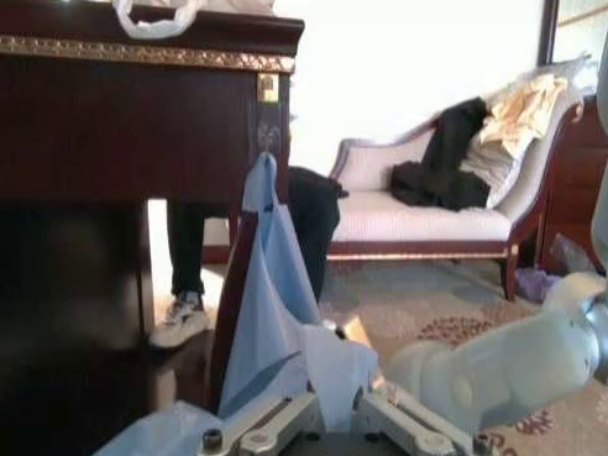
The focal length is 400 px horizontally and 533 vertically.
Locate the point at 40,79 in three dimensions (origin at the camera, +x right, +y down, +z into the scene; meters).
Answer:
(-0.307, -0.129, 0.480)

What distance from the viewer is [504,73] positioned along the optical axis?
109.68 inches

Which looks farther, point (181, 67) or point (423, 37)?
point (423, 37)

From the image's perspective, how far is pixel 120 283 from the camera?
46.83 inches

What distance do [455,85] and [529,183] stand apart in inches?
31.46

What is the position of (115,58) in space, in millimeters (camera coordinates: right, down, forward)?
(-224, -150, 490)

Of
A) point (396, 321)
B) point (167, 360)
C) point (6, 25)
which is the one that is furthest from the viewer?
point (396, 321)

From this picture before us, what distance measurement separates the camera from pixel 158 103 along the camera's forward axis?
508 mm

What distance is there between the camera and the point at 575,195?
89.29 inches

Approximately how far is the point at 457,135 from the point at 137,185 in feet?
7.211

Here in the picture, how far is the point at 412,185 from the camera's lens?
7.569 ft

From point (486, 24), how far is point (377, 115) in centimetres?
89.9

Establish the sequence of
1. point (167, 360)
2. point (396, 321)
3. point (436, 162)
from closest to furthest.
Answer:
point (167, 360)
point (396, 321)
point (436, 162)

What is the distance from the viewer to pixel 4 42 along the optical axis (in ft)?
1.534

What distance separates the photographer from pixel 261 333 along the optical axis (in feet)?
1.625

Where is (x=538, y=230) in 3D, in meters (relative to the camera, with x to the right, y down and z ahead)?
(1.357, 0.012, 2.295)

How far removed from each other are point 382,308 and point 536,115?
1144 millimetres

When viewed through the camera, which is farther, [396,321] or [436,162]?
[436,162]

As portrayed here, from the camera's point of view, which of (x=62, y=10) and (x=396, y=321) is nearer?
(x=62, y=10)

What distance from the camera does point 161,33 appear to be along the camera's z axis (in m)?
0.451

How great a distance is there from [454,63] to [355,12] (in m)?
0.721

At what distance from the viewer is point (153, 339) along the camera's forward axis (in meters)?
1.508

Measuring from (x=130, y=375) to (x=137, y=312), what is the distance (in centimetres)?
18.6
